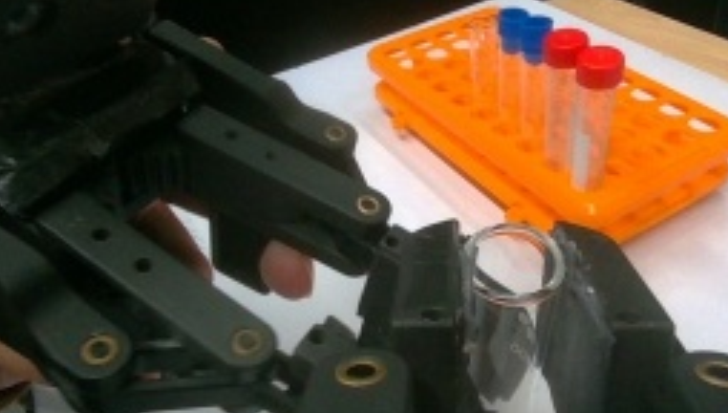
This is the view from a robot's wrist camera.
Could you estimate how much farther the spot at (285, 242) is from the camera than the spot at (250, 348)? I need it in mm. 42 millimeters
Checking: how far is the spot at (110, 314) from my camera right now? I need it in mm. 112 millimeters
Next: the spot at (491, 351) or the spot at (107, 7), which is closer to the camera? the spot at (491, 351)
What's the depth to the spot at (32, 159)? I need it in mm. 120 millimeters
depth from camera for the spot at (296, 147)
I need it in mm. 151 millimeters
